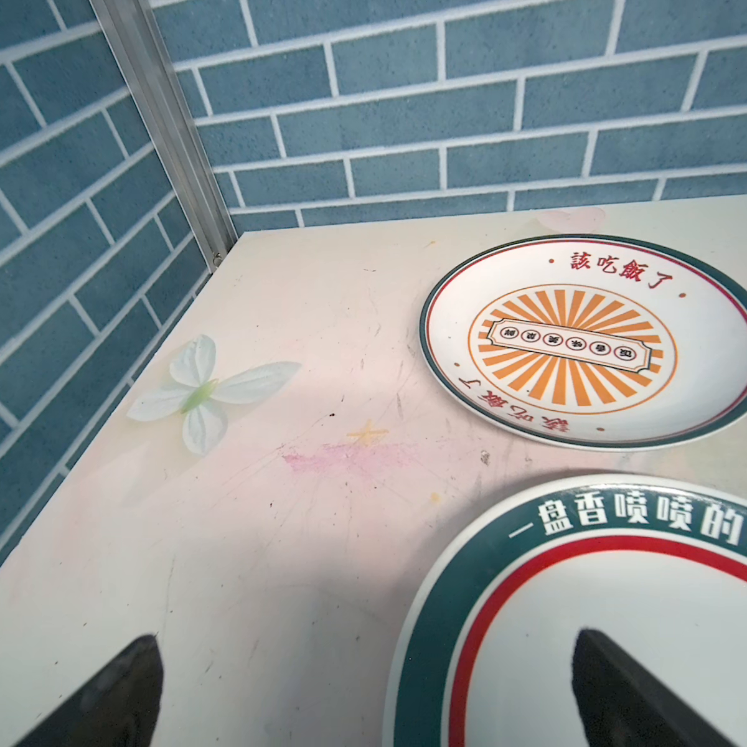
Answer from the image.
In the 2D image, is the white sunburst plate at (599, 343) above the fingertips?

yes

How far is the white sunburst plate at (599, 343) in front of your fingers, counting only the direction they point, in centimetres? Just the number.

17.7

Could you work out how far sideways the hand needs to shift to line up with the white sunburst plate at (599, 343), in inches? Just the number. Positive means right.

5.6

